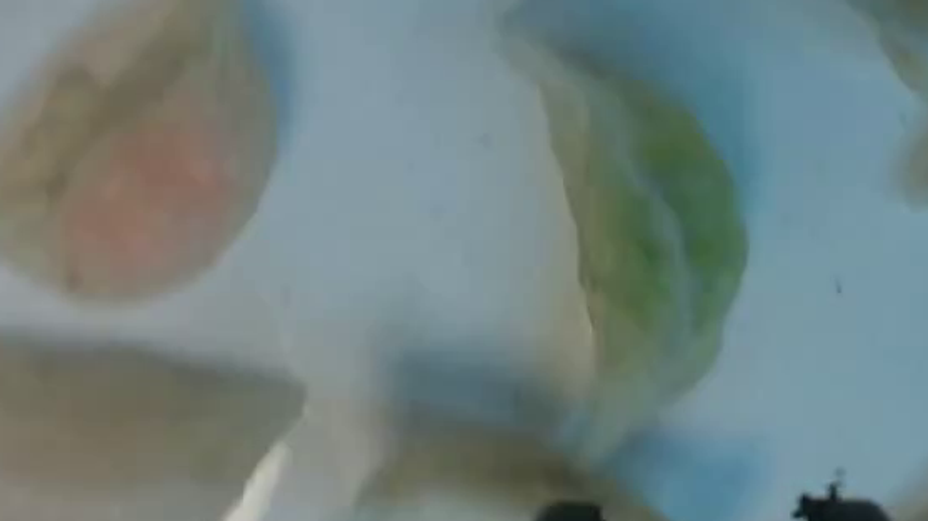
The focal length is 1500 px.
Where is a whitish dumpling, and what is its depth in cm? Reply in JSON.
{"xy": [104, 195], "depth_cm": 18.6}
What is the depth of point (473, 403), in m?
0.21
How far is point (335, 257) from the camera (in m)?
0.20
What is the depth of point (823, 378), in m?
0.22
